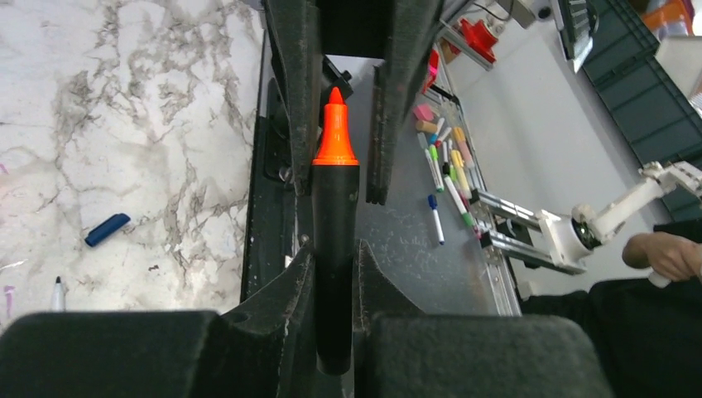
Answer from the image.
[INFO] longest side of the orange highlighter at [334, 163]: 0.10 meters.
